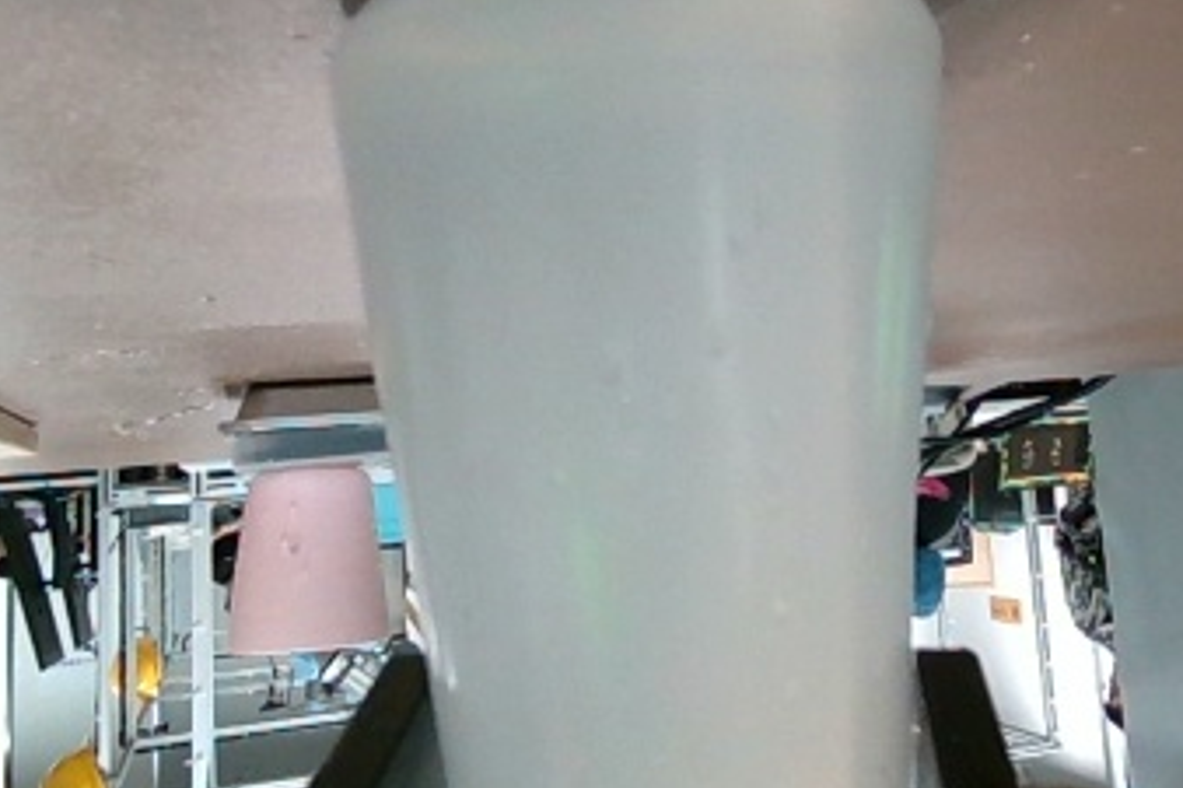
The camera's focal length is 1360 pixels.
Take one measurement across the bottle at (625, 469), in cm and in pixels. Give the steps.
Real size ≈ 5.3 cm
Opposite edges: (397, 469), (915, 469)
Size in the image = 915 − 397 = 518 px
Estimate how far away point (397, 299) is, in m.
0.131
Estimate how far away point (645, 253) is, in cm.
12.2
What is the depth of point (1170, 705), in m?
2.060
